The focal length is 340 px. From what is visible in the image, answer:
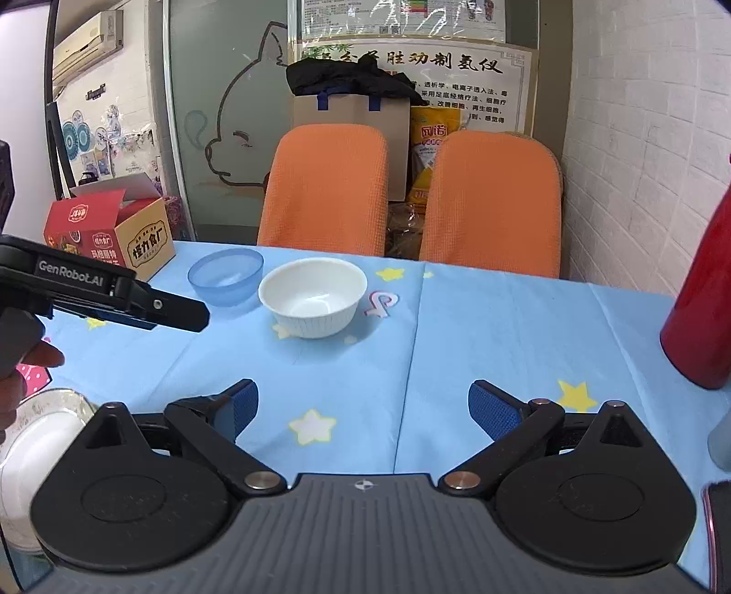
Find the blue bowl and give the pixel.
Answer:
(226,277)

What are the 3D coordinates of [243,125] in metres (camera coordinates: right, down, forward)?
(-0.552, -0.779, 1.334)

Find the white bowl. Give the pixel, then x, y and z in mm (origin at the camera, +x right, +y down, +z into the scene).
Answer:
[313,297], at (-61, -1, 399)

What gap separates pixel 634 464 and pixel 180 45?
1.912 metres

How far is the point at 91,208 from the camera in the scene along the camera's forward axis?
376 mm

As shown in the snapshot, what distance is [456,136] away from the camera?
78.9 cm

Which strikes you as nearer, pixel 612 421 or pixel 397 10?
pixel 612 421

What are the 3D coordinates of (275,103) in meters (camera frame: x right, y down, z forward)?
(-0.386, -0.828, 1.251)

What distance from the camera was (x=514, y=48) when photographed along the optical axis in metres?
0.881

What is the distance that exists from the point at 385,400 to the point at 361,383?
0.093 feet

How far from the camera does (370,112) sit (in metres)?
1.012

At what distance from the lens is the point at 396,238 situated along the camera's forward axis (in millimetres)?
1073

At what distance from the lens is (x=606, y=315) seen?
373mm

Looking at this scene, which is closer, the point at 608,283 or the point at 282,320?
the point at 282,320

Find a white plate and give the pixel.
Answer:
(37,443)

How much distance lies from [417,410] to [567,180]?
112.7 centimetres

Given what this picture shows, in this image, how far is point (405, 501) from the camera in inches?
1.99

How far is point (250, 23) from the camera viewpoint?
1.043m

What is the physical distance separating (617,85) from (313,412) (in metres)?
0.998

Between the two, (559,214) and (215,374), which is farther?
(559,214)
